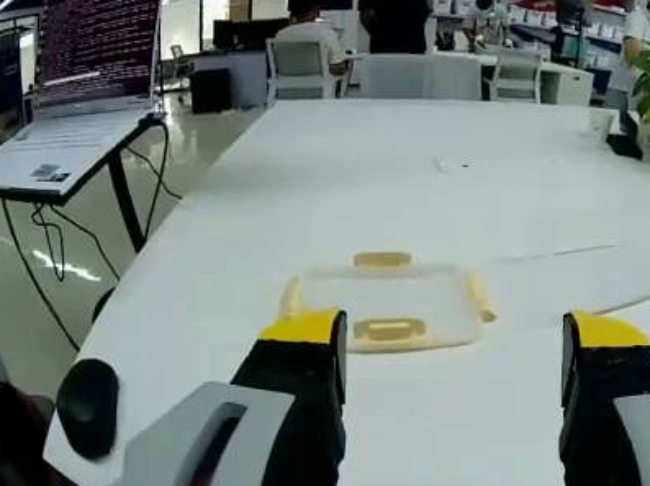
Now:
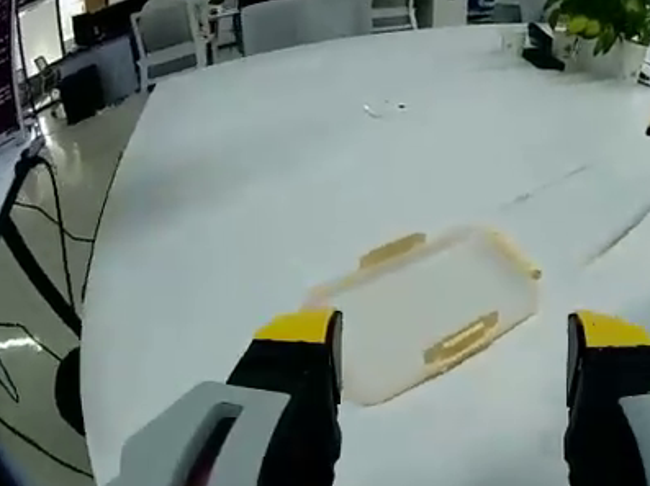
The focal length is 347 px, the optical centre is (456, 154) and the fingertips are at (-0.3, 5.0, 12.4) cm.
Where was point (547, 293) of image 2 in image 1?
[492, 335]
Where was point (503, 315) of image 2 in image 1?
[434, 330]
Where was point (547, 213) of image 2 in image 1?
[540, 275]
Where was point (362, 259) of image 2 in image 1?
[356, 257]
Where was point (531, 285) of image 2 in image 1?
[478, 323]
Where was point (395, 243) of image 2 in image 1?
[386, 254]
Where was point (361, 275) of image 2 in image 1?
[351, 271]
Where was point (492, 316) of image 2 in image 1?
[417, 323]
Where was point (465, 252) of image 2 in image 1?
[443, 282]
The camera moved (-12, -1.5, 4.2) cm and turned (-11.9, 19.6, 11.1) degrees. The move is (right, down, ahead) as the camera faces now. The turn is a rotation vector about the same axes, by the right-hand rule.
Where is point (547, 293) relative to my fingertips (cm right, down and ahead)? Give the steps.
Same point in image 1: (492, 335)
Lens distortion: noticeable, but triangulation still works here
Without the rotation = (492, 335) rotated by (11.9, -19.6, -11.1) degrees = (399, 254)
Disparity in x = 399 - 547 = -148 px
Pixels from centre = 399 - 456 = -57 px
Depth = (focal length * move right - pixels from centre * move ahead) / disparity = (347 * (-12) - (-57) * 4.2) / (-148) = (-4164 - (-239.4)) / (-148) = -3924.6 / (-148) = 26.5 cm
Right of the camera ≈ 7.5 cm
Down from the camera ≈ 11.5 cm
Offset = (right, down, depth) - fingertips = (7.5, 11.5, 26.5) - (-0.3, 5.0, 12.4) = (7.8, 6.5, 14.1) cm
Between the fingers? no
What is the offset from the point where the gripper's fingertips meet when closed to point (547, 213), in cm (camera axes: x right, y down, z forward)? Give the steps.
Same point in image 1: (540, 275)
Lens distortion: small
Without the rotation = (540, 275) rotated by (11.9, -19.6, -11.1) degrees = (432, 190)
Disparity in x = 432 - 547 = -115 px
Pixels from centre = 432 - 456 = -24 px
Depth = (focal length * move right - pixels from centre * move ahead) / disparity = (347 * (-12) - (-24) * 4.2) / (-115) = (-4164 - (-100.8)) / (-115) = -4063.2 / (-115) = 35.3 cm
Right of the camera ≈ 9.6 cm
Down from the camera ≈ 6.2 cm
Offset = (right, down, depth) - fingertips = (9.6, 6.2, 35.3) - (-0.3, 5.0, 12.4) = (9.9, 1.2, 22.9) cm
Between the fingers? no
